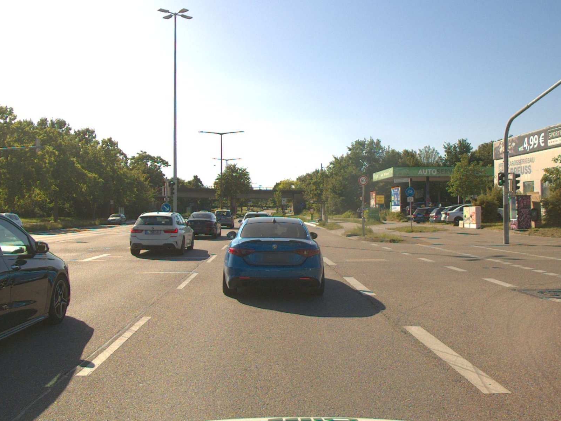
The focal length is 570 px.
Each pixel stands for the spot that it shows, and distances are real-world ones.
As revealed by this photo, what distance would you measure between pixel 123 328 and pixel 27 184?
58.4 meters

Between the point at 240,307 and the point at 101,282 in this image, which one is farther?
the point at 101,282

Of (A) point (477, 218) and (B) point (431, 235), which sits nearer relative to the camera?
(B) point (431, 235)

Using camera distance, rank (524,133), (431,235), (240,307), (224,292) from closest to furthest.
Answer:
(240,307), (224,292), (431,235), (524,133)

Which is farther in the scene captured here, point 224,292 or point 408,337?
point 224,292

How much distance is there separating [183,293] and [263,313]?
97.6 inches

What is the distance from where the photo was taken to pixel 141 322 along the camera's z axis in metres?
7.86

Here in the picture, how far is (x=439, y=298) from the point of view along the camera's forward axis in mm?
10423

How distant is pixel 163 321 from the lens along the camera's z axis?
7939mm

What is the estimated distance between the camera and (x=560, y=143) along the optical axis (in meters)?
36.9

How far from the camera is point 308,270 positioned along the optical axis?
30.8 ft

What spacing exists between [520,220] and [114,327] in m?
30.3

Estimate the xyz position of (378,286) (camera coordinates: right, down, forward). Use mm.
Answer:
(2063, 1521, 11891)

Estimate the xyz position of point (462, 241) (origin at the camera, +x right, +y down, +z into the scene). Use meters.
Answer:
(9.16, 1.47, 28.42)

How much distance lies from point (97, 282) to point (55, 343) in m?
5.78

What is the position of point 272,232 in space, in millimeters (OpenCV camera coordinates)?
(-141, 353, 9681)

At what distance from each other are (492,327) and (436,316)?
974 millimetres

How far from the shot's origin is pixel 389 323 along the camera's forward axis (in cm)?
790

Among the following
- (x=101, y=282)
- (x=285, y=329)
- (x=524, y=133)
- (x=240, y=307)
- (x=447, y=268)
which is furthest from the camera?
(x=524, y=133)

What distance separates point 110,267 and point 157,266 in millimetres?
1232

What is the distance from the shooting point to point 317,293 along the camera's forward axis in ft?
33.1

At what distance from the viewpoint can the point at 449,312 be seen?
8749 mm

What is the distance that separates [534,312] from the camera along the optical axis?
29.2 feet
